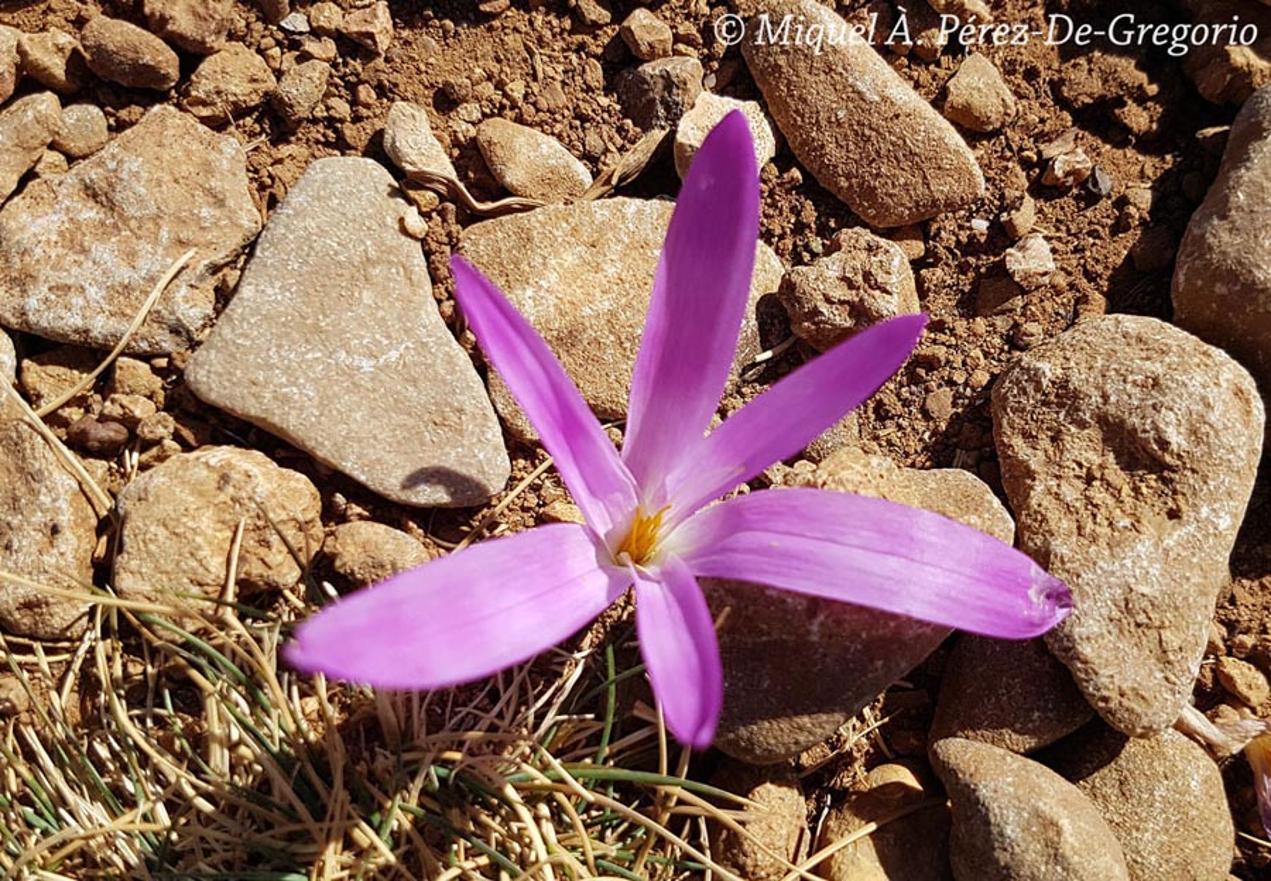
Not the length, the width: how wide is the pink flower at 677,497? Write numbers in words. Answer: six centimetres
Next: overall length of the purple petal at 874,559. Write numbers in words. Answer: three centimetres
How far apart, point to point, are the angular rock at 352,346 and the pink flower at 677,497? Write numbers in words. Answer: four centimetres
